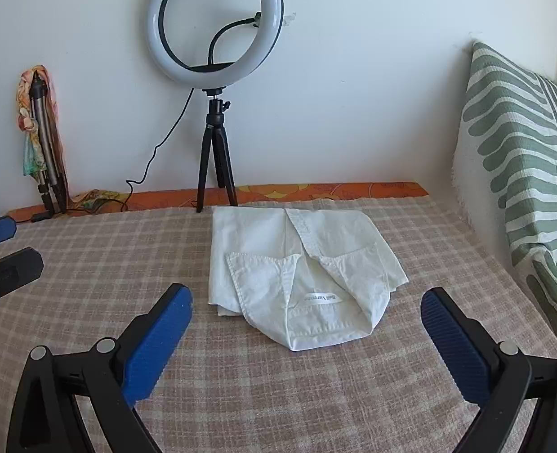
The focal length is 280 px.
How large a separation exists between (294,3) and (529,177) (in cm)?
59.2

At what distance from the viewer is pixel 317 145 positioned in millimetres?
563

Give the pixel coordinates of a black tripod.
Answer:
(214, 114)

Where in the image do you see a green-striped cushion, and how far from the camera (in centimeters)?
(533, 159), 40.6 centimeters

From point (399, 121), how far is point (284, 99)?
0.273 meters

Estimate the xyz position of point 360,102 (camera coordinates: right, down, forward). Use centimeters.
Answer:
(16.8, -25.8, 51.6)

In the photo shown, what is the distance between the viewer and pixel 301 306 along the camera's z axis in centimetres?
32.8

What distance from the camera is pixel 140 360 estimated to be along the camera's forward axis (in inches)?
2.64

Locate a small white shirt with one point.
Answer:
[299,276]

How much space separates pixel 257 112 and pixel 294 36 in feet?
0.545

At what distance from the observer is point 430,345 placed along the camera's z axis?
0.921 ft

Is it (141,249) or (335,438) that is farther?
(141,249)

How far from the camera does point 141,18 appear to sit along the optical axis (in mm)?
341

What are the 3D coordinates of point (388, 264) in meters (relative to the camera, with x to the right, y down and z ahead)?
(0.152, 0.054, 0.360)

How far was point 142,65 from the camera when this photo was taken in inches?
15.71

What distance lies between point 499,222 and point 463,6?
0.516 m

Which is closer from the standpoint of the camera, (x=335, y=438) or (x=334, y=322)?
(x=335, y=438)

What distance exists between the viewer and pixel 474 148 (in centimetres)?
47.6

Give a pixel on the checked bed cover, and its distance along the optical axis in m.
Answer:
(286, 411), 0.229 m

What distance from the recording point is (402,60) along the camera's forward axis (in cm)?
46.3

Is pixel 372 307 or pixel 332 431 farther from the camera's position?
pixel 372 307

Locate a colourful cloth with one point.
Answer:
[31,156]
